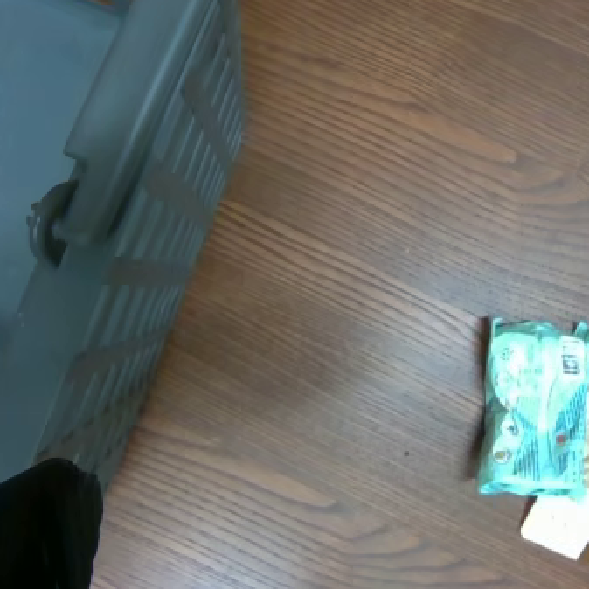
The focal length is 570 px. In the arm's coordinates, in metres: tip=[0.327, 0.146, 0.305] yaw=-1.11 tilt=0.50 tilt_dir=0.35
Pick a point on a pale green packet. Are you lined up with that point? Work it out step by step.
Pale green packet: at (537, 367)
Spot straight below the gripper: (327, 357)
Gap right in the picture ≈ 0.143 m
Gap up in the picture ≈ -0.004 m
Picture right, in the arm's axes = (cos(yaw), sin(yaw)) = (cos(-1.11), sin(-1.11)) = (0.445, -0.896)
Picture up, in the arm's axes = (-sin(yaw), cos(yaw)) = (0.896, 0.445)
Move = gap right · picture right + gap up · picture up = 0.143 · (0.445, -0.896) + (-0.004) · (0.896, 0.445) = (0.060, -0.130) m
Target = tip + move = (0.327, 0.146) + (0.060, -0.130) = (0.387, 0.016) m
Distance to move = √(0.060² + (-0.130)²) = 0.143 m
Lined up (within 0.02 m)? 0.143 ≥ 0.02, so no
